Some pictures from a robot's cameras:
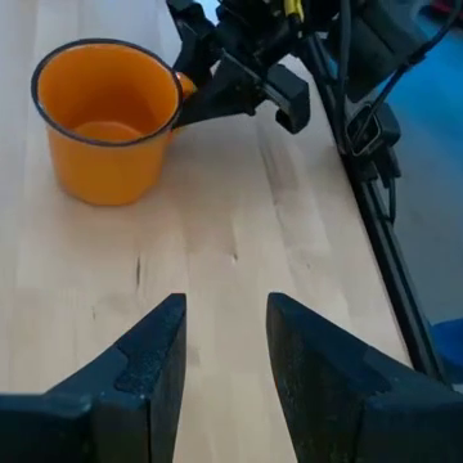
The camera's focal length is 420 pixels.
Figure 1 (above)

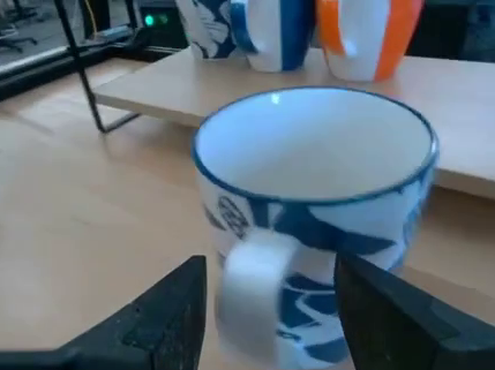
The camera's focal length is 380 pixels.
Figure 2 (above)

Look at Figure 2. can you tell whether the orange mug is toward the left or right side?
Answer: Right
